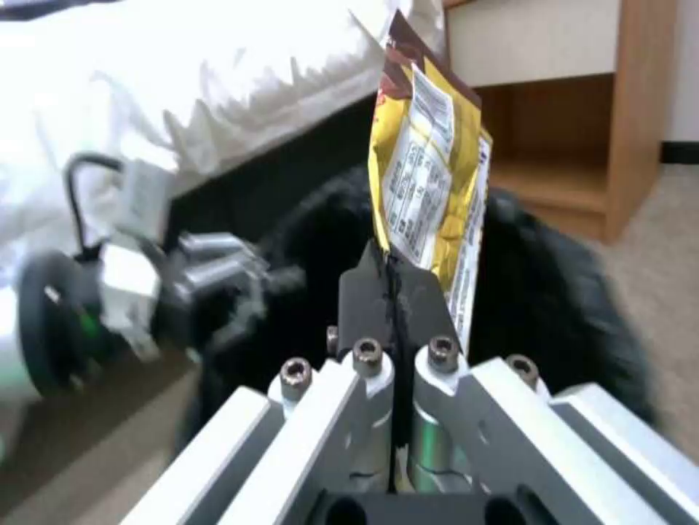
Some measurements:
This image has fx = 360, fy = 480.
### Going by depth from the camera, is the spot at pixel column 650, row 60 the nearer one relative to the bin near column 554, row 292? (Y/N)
N

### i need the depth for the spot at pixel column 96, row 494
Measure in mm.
It's about 637 mm away.

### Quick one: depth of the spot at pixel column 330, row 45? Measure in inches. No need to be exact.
I'd say 29 in.

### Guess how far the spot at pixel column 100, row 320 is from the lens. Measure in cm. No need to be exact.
Maybe 21 cm.

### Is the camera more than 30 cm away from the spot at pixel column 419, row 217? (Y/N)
N

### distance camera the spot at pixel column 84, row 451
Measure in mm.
Depth: 718 mm.

